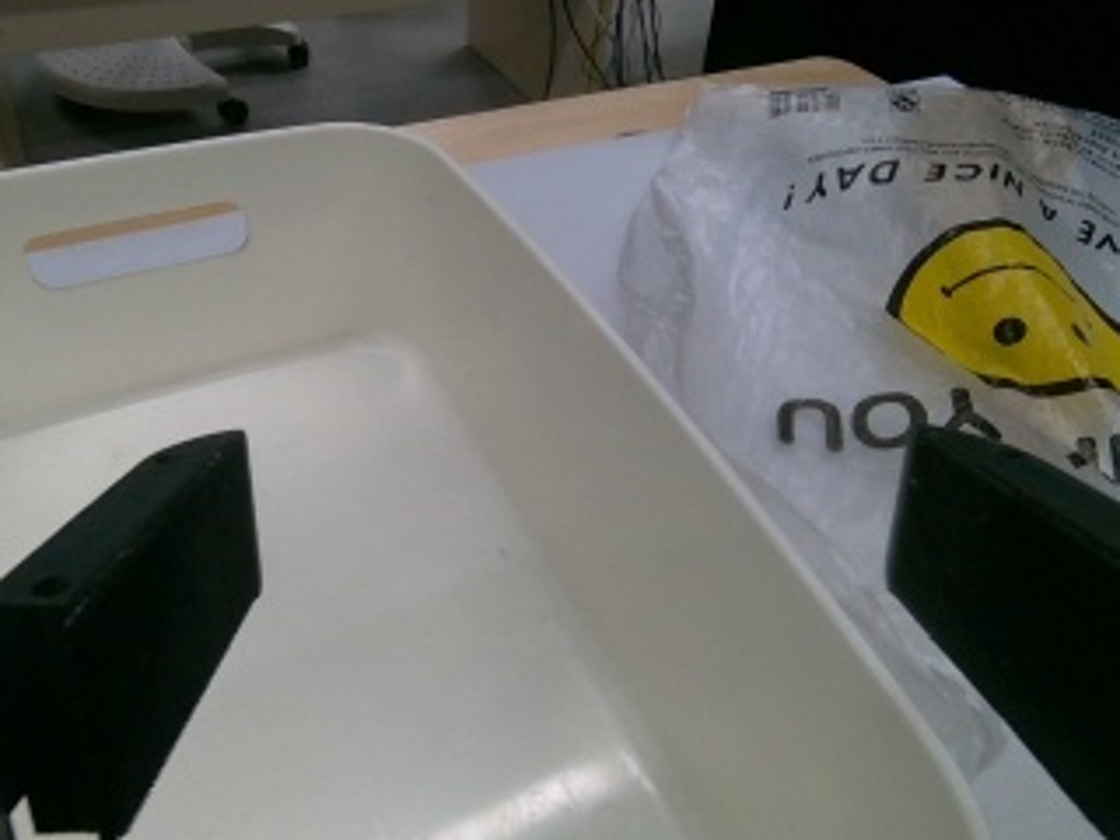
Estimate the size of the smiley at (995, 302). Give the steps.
Physical size ~ 9.2 cm
Edges: (927, 248), (1102, 388)
Size in pixels = sqrt((1102 - 927)**2 + (388 - 248)**2) = 224 px
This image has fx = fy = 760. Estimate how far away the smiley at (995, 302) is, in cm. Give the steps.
Distance = focal length * physical size / size in pixels = 760 * 9.2 / 224 = 31.2 cm
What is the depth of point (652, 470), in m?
0.185
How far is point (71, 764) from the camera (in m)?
0.065
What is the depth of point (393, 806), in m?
0.199
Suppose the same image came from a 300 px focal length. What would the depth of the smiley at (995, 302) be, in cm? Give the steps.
Distance = focal length * physical size / size in pixels = 300 * 9.2 / 224 = 12.3 cm
